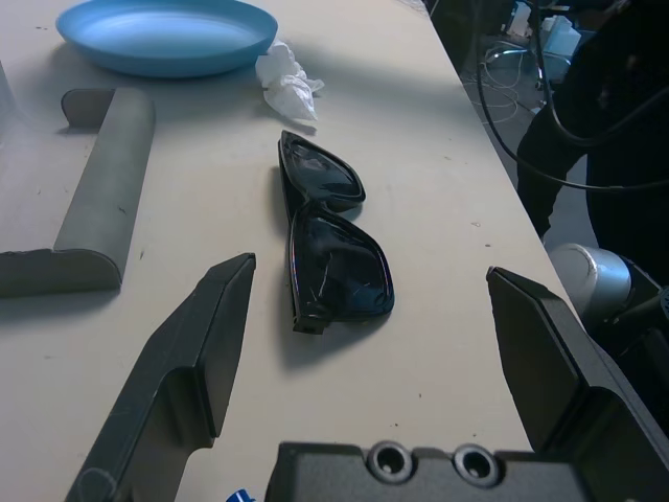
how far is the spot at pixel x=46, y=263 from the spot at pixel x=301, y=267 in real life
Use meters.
Approx. 0.109 m.
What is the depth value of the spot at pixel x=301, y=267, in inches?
Approx. 7.5 in.
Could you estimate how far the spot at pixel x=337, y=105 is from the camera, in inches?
Approx. 13.8 in.
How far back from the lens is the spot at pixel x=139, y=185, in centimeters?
Approx. 23.7 cm.
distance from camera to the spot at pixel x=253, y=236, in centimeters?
Approx. 22.7 cm.
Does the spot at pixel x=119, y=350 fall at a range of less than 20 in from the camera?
Yes.
